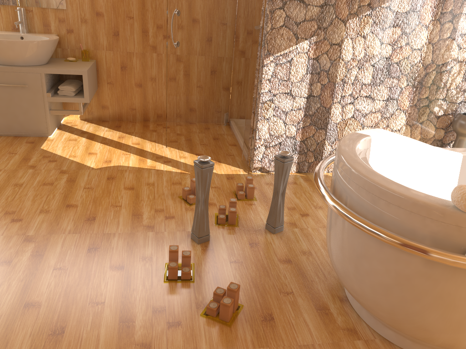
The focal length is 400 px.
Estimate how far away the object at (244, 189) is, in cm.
266.8
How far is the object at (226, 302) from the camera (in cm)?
169.1
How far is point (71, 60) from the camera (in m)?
3.546
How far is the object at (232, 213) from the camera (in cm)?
236.9
